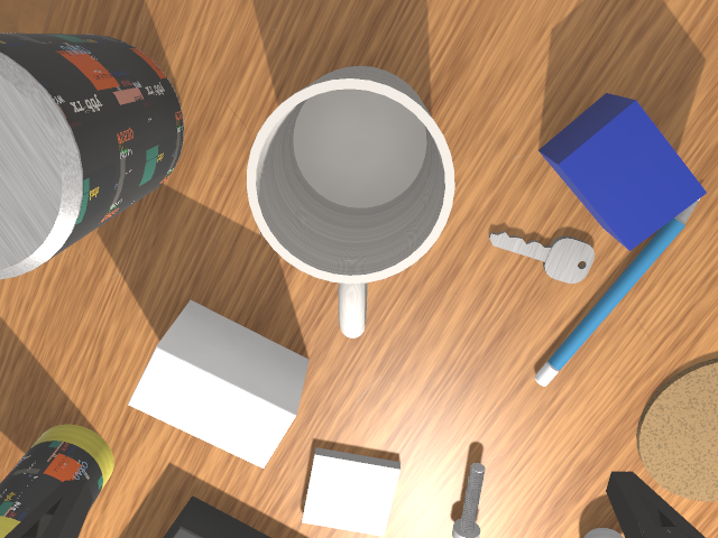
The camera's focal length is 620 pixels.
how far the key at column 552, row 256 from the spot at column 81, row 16 ~237 mm
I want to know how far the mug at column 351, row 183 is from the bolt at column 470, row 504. Straight line: 187 mm.
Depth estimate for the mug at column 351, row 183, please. Approximately 286 mm.
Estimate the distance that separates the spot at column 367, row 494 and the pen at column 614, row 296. I'd say 169 mm.
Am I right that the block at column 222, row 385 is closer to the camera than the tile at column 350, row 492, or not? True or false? true
